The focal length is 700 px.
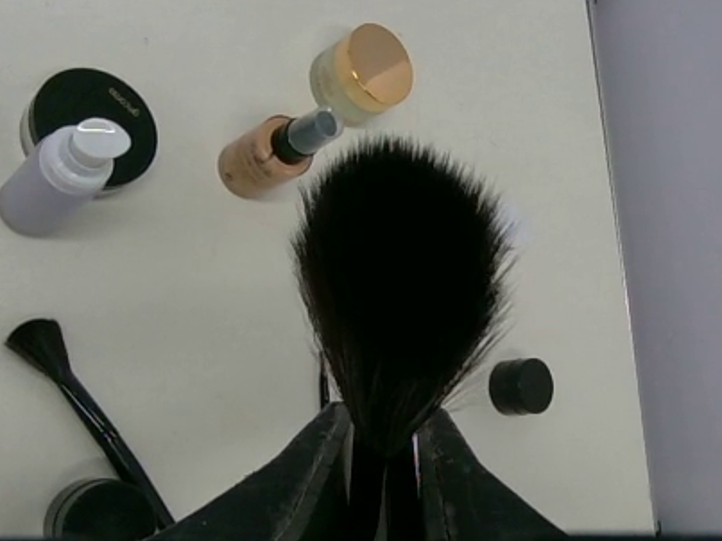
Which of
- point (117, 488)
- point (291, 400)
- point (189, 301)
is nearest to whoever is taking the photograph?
point (117, 488)

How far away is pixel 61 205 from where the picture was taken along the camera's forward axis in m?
0.327

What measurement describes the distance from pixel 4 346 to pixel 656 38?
27.41 inches

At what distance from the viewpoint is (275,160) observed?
407mm

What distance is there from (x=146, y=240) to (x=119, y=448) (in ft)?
0.380

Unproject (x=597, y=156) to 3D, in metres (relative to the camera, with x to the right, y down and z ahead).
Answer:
(0.241, -0.115, 0.710)

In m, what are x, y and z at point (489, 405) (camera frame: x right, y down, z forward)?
(0.104, 0.109, 0.552)

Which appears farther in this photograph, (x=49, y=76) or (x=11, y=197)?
(x=49, y=76)

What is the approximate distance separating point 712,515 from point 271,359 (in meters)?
0.526

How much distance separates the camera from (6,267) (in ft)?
1.179

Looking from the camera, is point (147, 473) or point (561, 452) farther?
point (561, 452)

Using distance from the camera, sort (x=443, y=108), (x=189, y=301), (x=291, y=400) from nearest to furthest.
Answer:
1. (x=189, y=301)
2. (x=291, y=400)
3. (x=443, y=108)

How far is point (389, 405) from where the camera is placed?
9.4 centimetres

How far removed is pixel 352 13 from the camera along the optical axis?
535 millimetres

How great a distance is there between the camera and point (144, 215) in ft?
1.338

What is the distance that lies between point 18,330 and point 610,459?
1.704ft

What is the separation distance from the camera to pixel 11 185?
34.1 centimetres

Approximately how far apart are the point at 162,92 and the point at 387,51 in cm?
15.1

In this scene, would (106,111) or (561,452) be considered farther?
(561,452)

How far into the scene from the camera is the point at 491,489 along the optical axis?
0.094 meters

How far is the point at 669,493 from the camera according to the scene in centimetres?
71.9

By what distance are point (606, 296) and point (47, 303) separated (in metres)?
0.509

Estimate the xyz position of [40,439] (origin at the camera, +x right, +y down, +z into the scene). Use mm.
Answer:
(-159, 85, 352)
